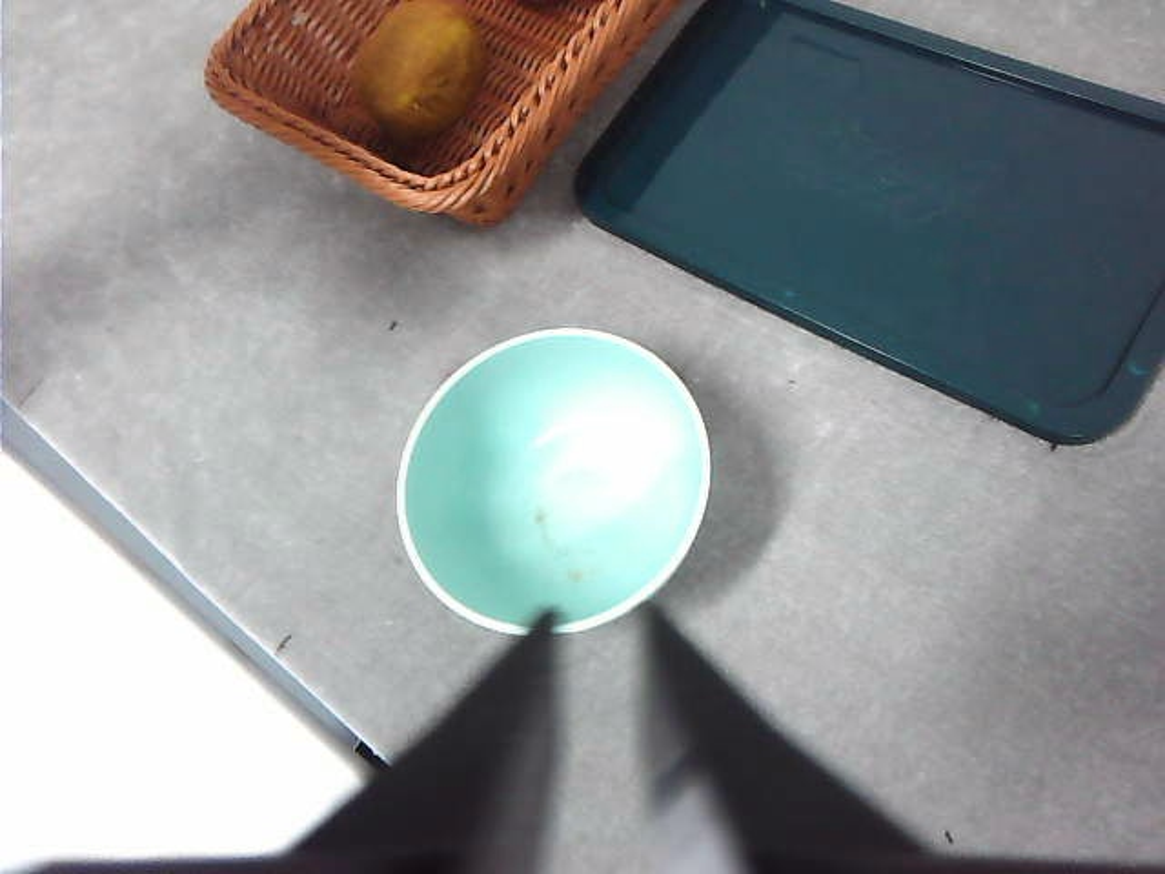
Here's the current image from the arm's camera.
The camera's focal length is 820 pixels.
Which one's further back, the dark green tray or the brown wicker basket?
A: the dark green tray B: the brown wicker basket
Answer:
B
